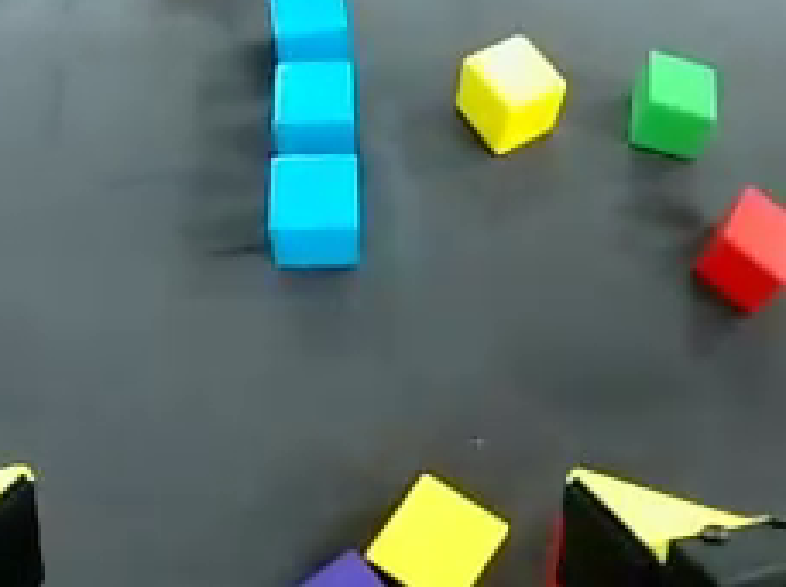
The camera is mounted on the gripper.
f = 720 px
(1) width of the blue cube @ [314, 217]?
Solution: ~1.2 inches
(2) Tell me the distance from the camera to the green cube @ [681, 90].
Solution: ~10.3 inches
(3) What's the distance from my viewpoint to the blue cube @ [314, 217]?
Solution: ~9.6 inches
(4) If you measured straight from the green cube @ [681, 90] to the blue cube @ [314, 217] with a ruler, what would you get?
Solution: ~6.3 inches
